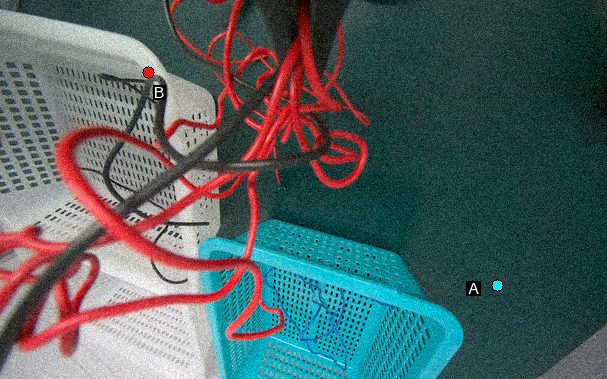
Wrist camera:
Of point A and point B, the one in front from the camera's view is point B.
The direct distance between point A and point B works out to 16.1 in.
